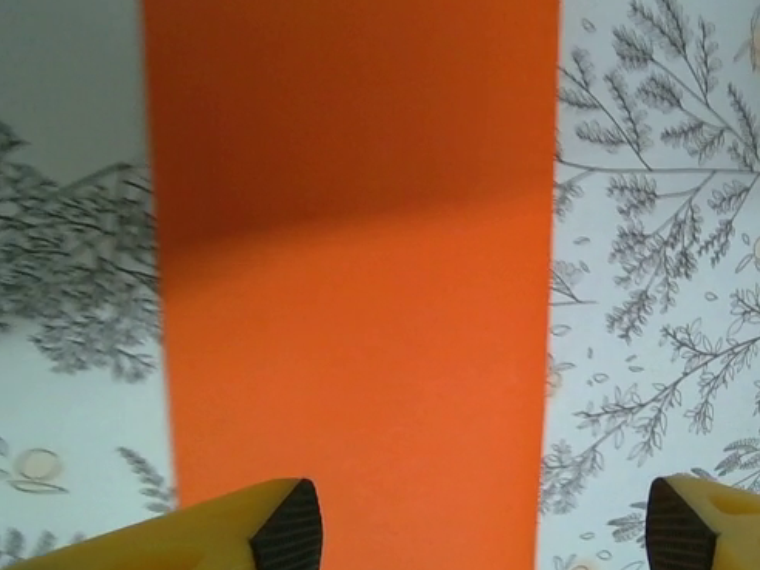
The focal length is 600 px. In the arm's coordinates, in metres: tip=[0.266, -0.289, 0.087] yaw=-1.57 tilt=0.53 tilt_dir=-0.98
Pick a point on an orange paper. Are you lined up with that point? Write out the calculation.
Orange paper: at (351, 71)
Going straight down, the gripper lands at: (361, 378)
Error right in the image ≈ 0.001 m
Error up in the image ≈ 0.076 m
Image right, in the arm's axes = (cos(yaw), sin(yaw)) = (cos(-1.57), sin(-1.57)) = (0.001, -1.000)
Image up, in the arm's axes = (-sin(yaw), cos(yaw)) = (1.000, 0.001)
Move = error right * image right + error up * image up = 0.001 * (0.001, -1.000) + 0.076 * (1.000, 0.001) = (0.076, -0.001) m
New position = tip + move = (0.266, -0.289) + (0.076, -0.001) = (0.342, -0.290) m
Distance to move = sqrt(0.076^2 + (-0.001)^2) = 0.076 m
Lined up (within 0.02 m)? 0.076 >= 0.02, so no
